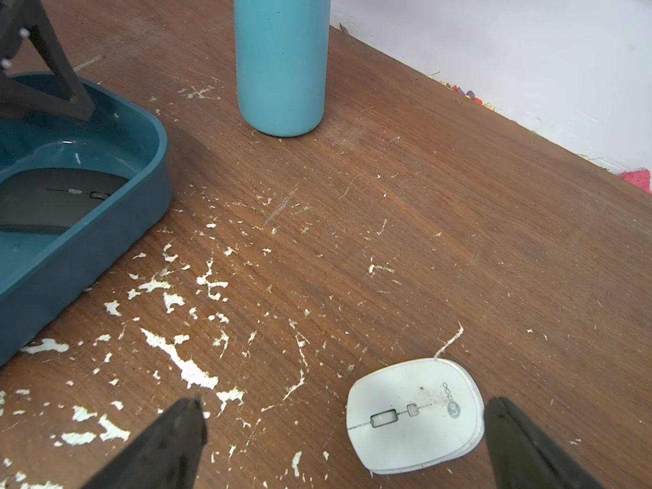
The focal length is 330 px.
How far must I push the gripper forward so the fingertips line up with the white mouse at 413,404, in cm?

8.6

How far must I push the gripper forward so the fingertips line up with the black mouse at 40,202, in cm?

17.2

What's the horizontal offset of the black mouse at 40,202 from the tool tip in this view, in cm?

23.1 left

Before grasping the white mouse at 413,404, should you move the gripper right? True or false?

True

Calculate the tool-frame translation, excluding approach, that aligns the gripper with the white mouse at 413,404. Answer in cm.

4.9 right; 10.4 down

